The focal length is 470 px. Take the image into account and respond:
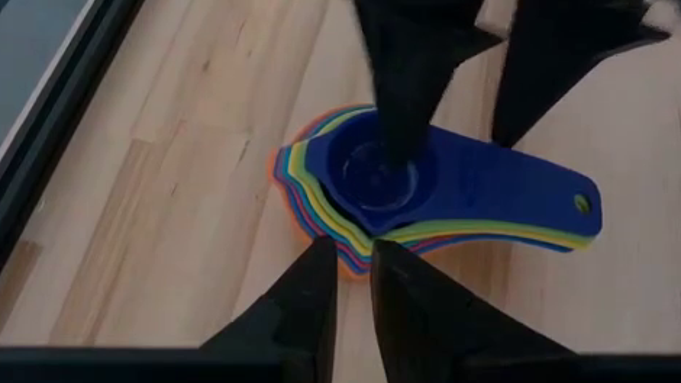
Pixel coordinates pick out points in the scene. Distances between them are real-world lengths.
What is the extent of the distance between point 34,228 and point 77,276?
4.1 cm

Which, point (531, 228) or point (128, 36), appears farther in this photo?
point (128, 36)

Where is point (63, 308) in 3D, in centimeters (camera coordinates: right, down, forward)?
(-14.8, 6.2, 24.2)

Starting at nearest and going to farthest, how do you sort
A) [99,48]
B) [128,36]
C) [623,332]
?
[623,332], [99,48], [128,36]

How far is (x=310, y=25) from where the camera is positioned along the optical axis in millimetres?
325

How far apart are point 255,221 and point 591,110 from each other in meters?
0.225

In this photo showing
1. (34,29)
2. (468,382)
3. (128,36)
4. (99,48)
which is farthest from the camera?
(34,29)

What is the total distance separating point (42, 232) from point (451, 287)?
25.8 cm

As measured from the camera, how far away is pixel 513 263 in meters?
0.265

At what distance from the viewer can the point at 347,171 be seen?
0.214 m

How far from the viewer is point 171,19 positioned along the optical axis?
32.1 cm

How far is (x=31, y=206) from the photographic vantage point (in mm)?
260

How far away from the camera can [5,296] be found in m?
0.242

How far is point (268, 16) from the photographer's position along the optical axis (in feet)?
1.069

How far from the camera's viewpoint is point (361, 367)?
24.0 cm

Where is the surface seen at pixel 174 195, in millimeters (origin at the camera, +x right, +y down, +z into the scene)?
(-97, 2, 270)

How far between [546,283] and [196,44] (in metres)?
0.264

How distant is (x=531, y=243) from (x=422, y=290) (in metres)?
0.153

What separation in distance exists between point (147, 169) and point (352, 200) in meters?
0.143

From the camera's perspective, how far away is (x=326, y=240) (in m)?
0.104

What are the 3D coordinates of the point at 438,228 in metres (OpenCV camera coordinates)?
(0.040, 0.015, 0.197)

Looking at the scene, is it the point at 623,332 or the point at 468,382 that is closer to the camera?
the point at 468,382

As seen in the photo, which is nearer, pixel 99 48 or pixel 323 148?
pixel 323 148
